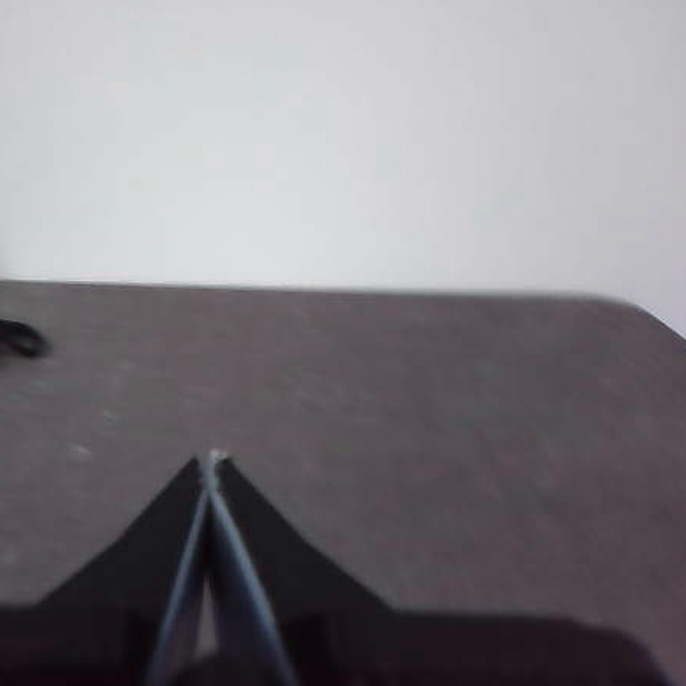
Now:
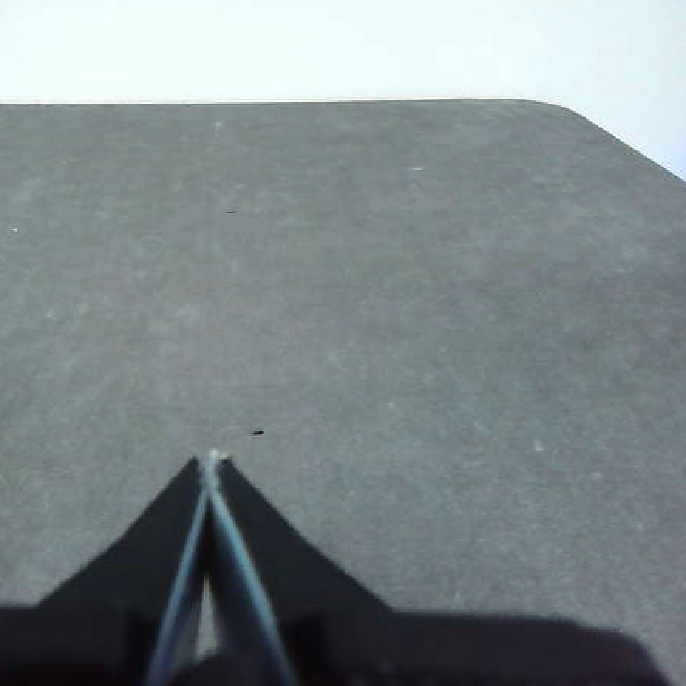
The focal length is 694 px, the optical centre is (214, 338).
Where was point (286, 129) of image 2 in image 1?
[361, 317]
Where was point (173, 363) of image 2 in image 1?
hidden
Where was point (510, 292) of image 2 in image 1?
[585, 515]
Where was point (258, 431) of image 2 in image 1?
hidden
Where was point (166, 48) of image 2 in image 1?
[252, 240]
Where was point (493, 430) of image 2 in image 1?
hidden
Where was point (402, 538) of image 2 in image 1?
out of view
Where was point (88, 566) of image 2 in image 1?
on the gripper
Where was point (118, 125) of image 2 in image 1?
[204, 308]
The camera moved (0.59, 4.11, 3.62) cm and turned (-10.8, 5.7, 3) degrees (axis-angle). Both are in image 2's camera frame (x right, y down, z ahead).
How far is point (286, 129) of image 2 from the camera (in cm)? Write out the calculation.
Same point in image 1: (361, 317)
Lens distortion: small
Corrected for the turn = (361, 317) rotated by (10.8, -5.7, -3) degrees = (288, 179)
Shift in y = 179 - 129 = 50 px
Pixels from centre = 179 - 338 = -159 px
Depth = (focal length · move down - pixels from centre · move ahead) / shift = (694 · 4.11 - (-159) · 3.62) / 50 = (2852.34 - (-575.58)) / 50 = 3427.92 / 50 = 68.6 cm
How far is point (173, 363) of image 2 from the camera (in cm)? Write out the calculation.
Same point in image 1: hidden, so can't triangulate
Depth ≈ 35.7 cm
